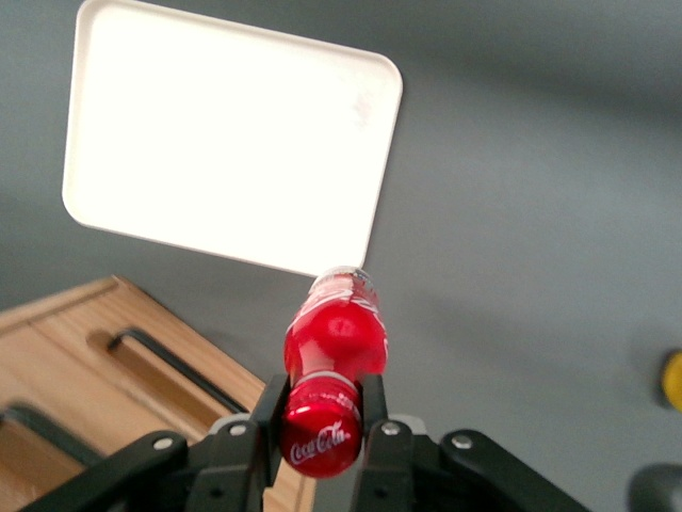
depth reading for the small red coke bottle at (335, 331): 17 cm
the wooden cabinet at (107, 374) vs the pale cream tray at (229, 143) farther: the pale cream tray
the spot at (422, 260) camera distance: 51 cm
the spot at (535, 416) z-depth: 55 cm
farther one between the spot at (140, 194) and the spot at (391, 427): the spot at (140, 194)
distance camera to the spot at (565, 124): 48 cm
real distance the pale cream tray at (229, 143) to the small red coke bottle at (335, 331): 38 cm
